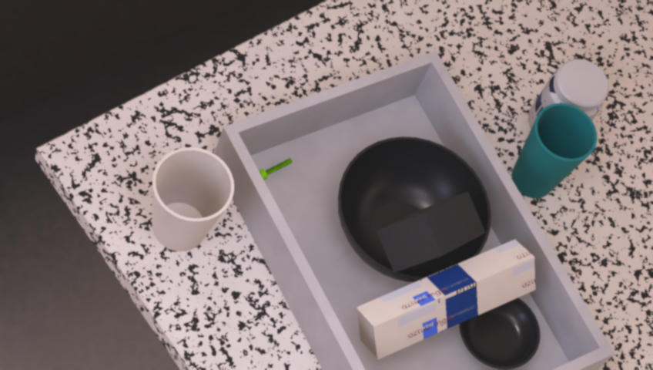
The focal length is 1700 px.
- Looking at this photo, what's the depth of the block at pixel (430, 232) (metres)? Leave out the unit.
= 1.7
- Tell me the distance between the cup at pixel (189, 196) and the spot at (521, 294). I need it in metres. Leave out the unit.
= 0.4
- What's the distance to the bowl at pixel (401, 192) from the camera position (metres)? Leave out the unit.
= 1.8
